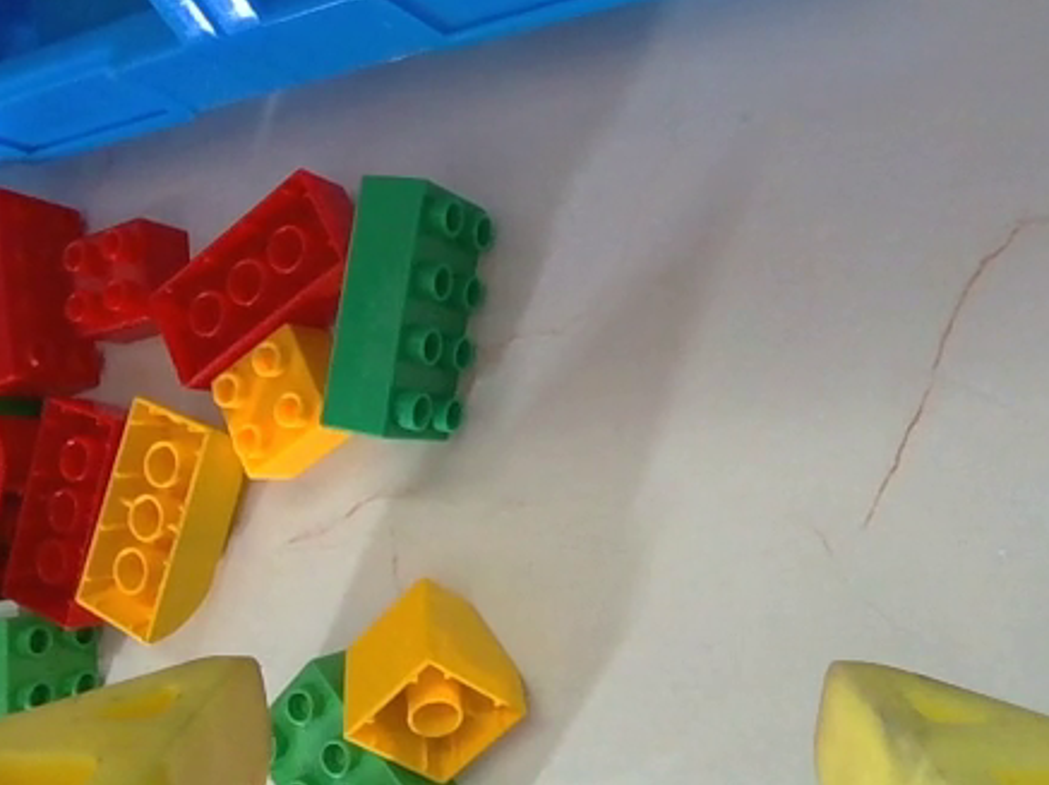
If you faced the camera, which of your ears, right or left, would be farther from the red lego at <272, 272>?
Left.
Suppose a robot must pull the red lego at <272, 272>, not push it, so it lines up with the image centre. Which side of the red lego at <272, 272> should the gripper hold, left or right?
Right.
